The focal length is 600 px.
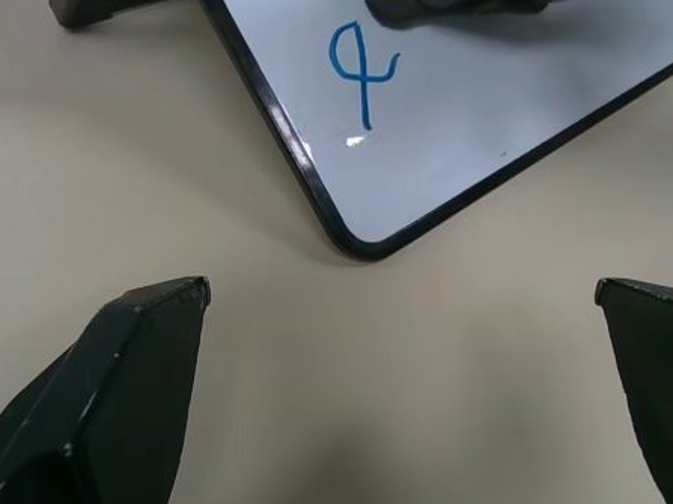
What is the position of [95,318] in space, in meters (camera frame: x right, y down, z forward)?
(-0.030, 0.008, 0.076)

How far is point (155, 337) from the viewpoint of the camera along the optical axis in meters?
0.079

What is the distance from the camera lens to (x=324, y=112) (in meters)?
0.164

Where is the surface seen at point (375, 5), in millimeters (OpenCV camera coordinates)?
(12, -73, 175)

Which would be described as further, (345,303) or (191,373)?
(345,303)

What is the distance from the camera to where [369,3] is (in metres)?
0.176

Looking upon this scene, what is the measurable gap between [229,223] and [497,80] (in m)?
0.098

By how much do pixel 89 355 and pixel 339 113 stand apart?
113 mm

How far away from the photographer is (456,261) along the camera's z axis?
0.184 m

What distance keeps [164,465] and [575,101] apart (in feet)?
0.603

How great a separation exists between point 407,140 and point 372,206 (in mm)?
25

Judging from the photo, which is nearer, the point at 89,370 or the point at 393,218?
the point at 89,370

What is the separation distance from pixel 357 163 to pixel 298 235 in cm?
3.2

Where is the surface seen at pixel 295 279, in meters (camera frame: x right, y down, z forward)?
(-0.012, 0.008, 0.173)

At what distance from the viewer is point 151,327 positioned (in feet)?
0.253

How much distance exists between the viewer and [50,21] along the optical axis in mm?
235

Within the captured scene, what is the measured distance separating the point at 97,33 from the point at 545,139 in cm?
17.2

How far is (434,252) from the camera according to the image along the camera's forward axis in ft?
0.608

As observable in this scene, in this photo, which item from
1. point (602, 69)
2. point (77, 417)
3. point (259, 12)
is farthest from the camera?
point (602, 69)

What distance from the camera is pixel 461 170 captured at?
18.0 centimetres

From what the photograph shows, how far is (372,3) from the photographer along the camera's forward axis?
0.575ft

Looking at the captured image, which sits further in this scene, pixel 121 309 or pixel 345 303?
pixel 345 303

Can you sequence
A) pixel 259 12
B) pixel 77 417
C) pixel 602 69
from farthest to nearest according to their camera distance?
pixel 602 69, pixel 259 12, pixel 77 417
